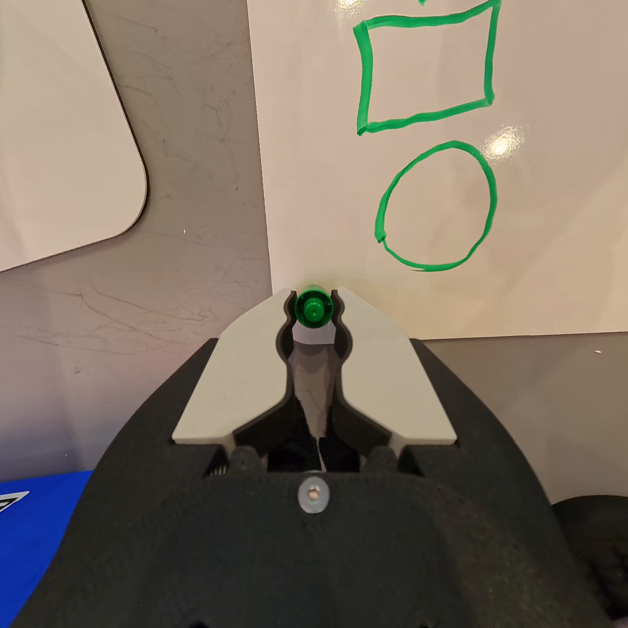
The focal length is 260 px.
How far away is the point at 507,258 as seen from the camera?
0.140 m

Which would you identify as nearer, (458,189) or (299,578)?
(299,578)

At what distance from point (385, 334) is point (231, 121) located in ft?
0.419

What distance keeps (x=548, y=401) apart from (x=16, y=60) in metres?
0.330

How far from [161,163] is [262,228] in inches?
2.38

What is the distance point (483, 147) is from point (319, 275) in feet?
0.334

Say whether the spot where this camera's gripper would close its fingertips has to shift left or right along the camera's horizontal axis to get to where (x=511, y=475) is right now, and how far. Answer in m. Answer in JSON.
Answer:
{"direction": "right", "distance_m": 0.041}

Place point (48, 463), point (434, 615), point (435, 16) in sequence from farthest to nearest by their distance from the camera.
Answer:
point (48, 463)
point (435, 16)
point (434, 615)

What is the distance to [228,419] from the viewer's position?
0.066 m

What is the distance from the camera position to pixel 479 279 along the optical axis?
14.3cm

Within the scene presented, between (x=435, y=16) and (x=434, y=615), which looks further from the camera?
(x=435, y=16)

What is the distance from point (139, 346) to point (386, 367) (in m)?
0.147

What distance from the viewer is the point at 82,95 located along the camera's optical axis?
128 mm

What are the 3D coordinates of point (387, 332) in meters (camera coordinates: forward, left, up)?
(0.096, -0.027, -0.007)

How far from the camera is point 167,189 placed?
0.138 m

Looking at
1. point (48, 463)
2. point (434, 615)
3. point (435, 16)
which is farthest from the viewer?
point (48, 463)

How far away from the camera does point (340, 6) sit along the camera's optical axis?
119mm

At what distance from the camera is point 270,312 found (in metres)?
0.107

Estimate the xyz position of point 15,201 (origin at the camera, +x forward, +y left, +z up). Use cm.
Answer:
(13.8, 15.7, 5.9)

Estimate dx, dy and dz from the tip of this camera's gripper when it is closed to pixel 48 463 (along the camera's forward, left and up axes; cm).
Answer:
(3.2, 17.7, -11.0)

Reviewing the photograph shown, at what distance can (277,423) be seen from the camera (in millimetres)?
69

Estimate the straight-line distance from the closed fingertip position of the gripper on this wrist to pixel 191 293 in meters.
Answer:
0.070

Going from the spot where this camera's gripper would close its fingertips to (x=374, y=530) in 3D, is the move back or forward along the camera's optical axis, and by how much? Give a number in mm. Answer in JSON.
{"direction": "back", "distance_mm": 98}

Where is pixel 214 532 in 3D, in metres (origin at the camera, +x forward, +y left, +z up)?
(0.044, 0.017, -0.037)

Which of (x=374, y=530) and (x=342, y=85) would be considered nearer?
(x=374, y=530)

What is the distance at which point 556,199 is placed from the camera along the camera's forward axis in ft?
0.437

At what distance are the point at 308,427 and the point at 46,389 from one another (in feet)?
0.541
